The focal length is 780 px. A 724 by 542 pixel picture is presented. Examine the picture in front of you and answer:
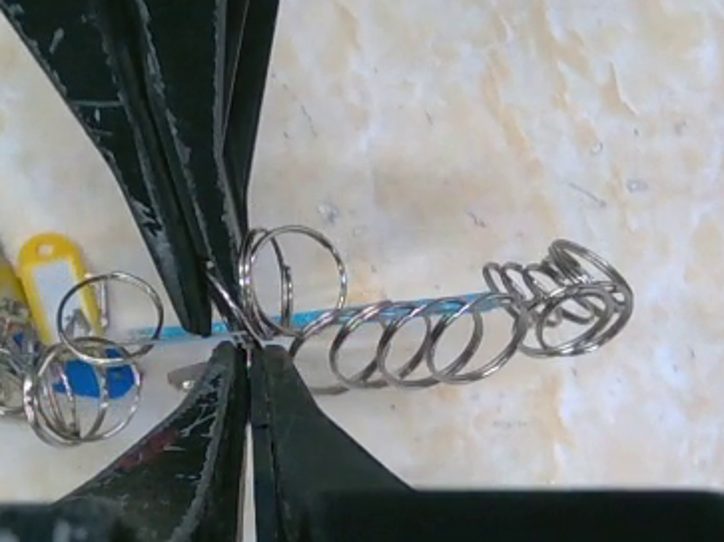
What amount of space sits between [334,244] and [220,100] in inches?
7.40

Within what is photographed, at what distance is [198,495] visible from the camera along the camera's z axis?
0.08m

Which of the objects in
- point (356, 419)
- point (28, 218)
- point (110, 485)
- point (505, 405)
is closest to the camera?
point (110, 485)

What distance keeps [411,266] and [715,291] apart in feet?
0.48

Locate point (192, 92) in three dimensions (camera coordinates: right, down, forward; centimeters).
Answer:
(-2.8, -2.9, 12.5)

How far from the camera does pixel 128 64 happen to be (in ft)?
0.41

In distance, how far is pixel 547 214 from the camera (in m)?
0.35

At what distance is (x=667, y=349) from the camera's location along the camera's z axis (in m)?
0.36

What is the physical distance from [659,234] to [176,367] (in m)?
0.22

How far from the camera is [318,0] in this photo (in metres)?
0.32

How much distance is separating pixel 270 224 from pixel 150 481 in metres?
0.23

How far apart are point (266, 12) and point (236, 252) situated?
5.8 centimetres

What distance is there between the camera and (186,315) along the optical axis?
0.15 m

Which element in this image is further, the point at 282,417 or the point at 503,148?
the point at 503,148

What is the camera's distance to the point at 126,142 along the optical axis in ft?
0.42

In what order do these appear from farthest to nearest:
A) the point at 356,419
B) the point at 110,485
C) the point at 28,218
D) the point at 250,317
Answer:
the point at 356,419, the point at 28,218, the point at 250,317, the point at 110,485

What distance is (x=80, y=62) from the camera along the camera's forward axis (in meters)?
0.12

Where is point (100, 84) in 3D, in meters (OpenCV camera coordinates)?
(-0.042, -0.030, 0.122)

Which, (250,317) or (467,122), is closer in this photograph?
(250,317)

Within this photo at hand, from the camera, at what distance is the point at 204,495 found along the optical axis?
77mm

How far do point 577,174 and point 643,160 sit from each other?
0.04m

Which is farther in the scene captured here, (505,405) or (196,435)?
(505,405)

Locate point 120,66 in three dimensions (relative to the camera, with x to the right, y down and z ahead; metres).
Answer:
(-0.039, -0.033, 0.122)
